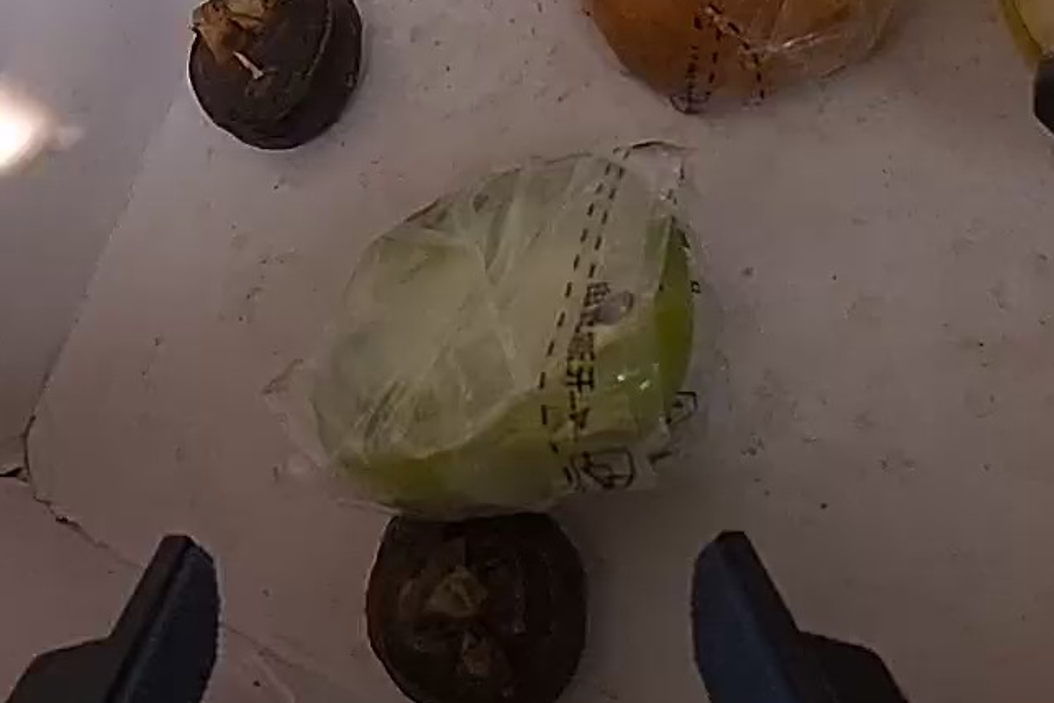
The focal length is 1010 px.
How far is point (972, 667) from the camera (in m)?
0.14
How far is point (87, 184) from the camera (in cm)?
21.9
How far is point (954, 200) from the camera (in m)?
0.16
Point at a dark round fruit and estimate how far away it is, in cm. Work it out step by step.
Pixel: (476, 610)
Edges: (368, 623), (585, 617)
Apparent size = √((585 − 368)² + (623 − 617)²) = 217 px
Physical size ≈ 3.4 cm
Distance from the camera = focal length × physical size ÷ apparent size = 1010 × 3.4 ÷ 217 = 15.8 cm
